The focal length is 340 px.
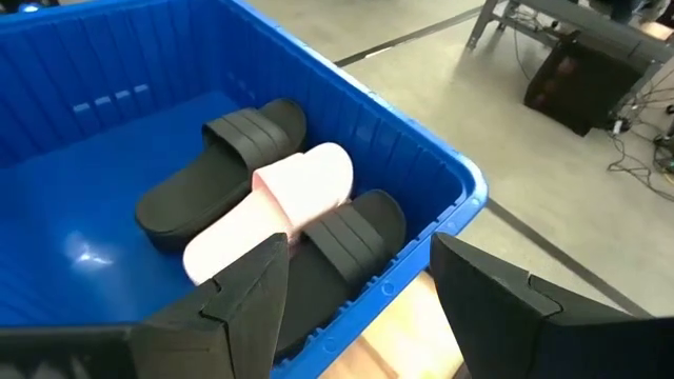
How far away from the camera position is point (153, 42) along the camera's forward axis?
565 millimetres

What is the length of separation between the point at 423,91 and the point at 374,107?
7.242ft

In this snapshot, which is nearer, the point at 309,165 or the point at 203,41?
the point at 309,165

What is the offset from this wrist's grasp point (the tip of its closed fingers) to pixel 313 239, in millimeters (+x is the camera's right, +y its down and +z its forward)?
(-36, 38, 274)

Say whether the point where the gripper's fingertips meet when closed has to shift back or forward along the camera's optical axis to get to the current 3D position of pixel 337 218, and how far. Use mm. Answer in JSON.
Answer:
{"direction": "forward", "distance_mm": 296}

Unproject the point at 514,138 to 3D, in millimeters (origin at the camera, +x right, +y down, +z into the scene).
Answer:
(1174, -329, 2259)

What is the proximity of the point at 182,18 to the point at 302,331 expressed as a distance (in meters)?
0.532

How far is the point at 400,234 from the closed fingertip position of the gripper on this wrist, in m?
0.311

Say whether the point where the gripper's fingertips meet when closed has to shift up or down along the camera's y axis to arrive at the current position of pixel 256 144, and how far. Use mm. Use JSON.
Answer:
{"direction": "up", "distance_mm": 75}

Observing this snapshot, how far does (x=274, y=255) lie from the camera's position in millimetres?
87

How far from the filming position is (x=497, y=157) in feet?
6.952

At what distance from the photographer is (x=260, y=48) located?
1.801 ft

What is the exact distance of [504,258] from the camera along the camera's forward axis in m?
1.655

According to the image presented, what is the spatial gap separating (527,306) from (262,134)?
433 mm

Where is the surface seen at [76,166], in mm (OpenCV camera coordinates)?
(-413, -34, 543)

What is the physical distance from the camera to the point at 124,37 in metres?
0.532

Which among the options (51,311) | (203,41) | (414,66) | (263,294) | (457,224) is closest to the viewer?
(263,294)

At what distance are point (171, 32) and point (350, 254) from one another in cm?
48.6

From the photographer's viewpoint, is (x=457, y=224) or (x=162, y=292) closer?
(x=457, y=224)

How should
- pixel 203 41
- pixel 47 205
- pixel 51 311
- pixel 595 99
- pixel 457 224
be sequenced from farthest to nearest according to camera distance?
pixel 595 99 → pixel 203 41 → pixel 47 205 → pixel 51 311 → pixel 457 224

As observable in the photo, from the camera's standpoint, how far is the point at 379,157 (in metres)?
0.456

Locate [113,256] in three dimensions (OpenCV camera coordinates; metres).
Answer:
(-0.300, 0.092, 0.461)

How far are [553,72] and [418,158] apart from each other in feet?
8.023

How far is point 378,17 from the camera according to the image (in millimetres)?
3156

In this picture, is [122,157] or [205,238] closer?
[205,238]

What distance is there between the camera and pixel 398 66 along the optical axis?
2.652 meters

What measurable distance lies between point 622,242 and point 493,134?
92.7 cm
